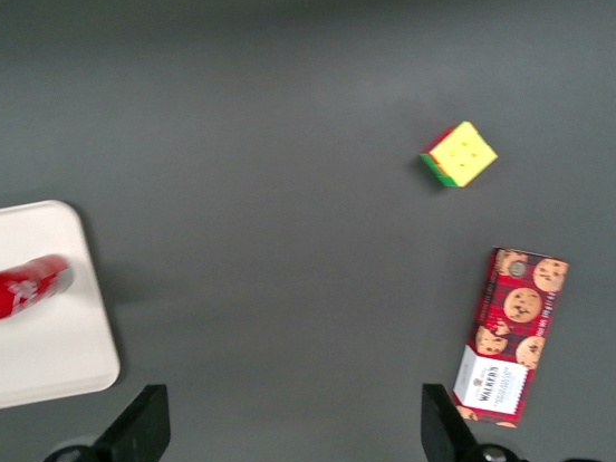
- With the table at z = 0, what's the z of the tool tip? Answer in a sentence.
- I'd estimate 42.8 centimeters.
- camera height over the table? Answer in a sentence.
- The camera is at 57.2 centimeters.
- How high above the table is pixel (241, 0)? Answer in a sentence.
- It's 0.0 centimeters up.
